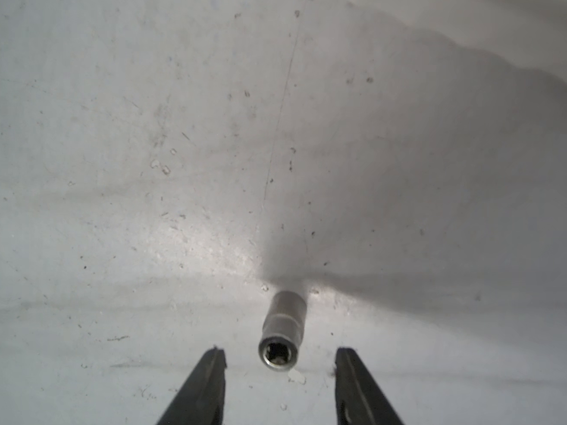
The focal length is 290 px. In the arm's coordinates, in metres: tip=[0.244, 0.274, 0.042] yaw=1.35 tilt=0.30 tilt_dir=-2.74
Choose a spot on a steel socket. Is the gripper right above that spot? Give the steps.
Steel socket: pixel (283, 335)
Going straight down, the gripper lands at: (285, 352)
Gap right in the picture ≈ -0.001 m
Gap up in the picture ≈ 0.006 m
Picture right, in the arm's axes = (cos(yaw), sin(yaw)) = (cos(1.35), sin(1.35)) = (0.219, 0.976)
Picture up, in the arm's axes = (-sin(yaw), cos(yaw)) = (-0.976, 0.219)
Move = gap right * picture right + gap up * picture up = -0.001 * (0.219, 0.976) + 0.006 * (-0.976, 0.219) = (-0.006, 0.000) m
Goal = tip + move = (0.244, 0.274) + (-0.006, 0.000) = (0.238, 0.274) m
Distance to move = sqrt((-0.006)^2 + 0.000^2) = 0.006 m
Lined up (within 0.02 m)? 0.006 < 0.02, so yes
